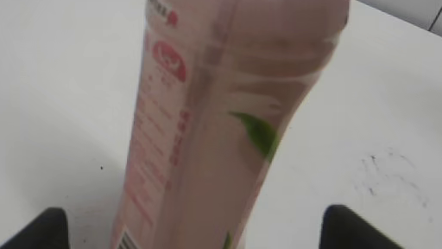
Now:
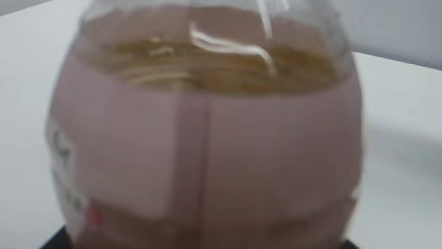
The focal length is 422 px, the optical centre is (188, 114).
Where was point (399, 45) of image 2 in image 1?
out of view
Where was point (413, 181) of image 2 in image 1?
out of view
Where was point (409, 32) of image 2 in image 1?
out of view
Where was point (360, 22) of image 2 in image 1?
out of view
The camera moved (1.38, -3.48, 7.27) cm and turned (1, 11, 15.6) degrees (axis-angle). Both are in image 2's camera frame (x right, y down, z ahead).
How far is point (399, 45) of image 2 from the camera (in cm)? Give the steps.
In image 1: out of view, so can't triangulate
Estimated depth ≈ 47.3 cm
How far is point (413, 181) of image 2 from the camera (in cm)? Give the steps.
In image 1: out of view, so can't triangulate
Estimated depth ≈ 28.7 cm
